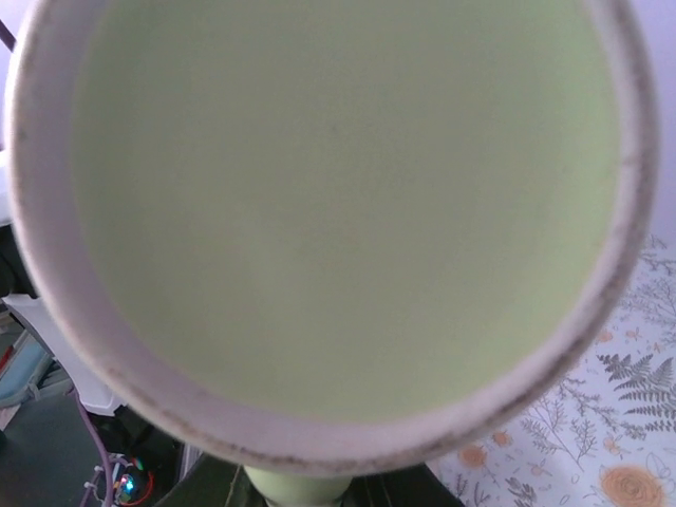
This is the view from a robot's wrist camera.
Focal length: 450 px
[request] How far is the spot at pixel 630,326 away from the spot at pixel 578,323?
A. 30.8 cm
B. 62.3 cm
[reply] B
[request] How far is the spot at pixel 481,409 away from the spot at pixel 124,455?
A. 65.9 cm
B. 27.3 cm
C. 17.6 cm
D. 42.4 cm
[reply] A
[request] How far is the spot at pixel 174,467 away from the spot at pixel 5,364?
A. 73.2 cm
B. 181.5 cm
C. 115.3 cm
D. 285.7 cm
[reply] A
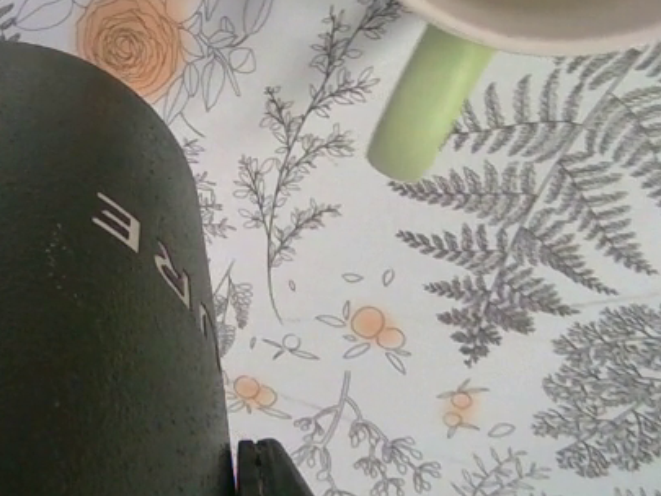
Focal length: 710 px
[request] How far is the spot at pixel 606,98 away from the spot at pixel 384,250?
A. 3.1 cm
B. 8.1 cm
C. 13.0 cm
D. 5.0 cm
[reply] B
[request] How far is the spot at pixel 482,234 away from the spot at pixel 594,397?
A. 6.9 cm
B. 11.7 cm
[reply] A
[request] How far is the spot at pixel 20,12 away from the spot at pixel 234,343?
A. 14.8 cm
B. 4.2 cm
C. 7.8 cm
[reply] A
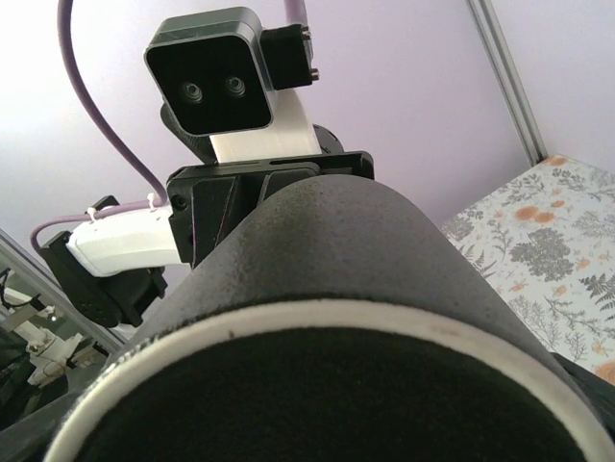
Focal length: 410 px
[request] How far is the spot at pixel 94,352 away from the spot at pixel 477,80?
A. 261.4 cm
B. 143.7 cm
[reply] B
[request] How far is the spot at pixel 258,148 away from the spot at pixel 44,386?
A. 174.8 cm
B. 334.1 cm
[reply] A
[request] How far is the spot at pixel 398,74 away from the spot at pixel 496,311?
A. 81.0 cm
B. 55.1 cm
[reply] A
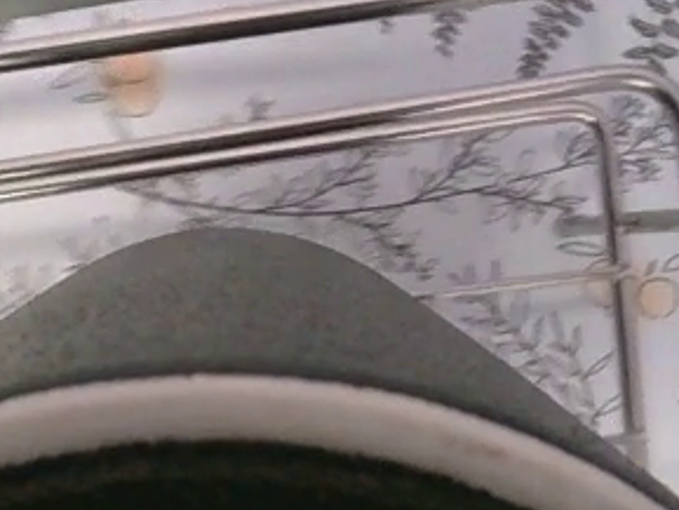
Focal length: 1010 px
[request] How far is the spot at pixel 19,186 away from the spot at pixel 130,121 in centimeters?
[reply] 2.6 cm
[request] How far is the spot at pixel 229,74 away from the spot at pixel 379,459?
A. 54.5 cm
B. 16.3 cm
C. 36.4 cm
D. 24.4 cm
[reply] B
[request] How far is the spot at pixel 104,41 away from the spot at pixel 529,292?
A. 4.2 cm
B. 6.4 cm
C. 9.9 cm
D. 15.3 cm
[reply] C
